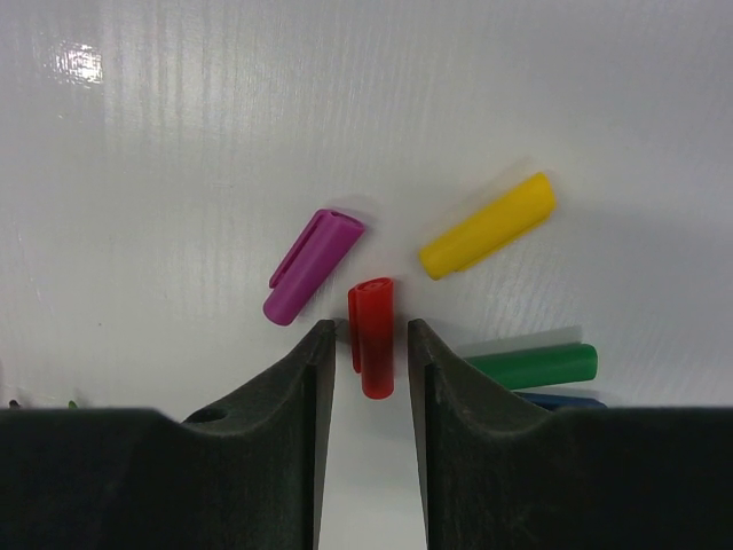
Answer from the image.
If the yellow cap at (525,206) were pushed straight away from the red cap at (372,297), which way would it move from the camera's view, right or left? right
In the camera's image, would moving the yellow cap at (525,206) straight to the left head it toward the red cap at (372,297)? yes
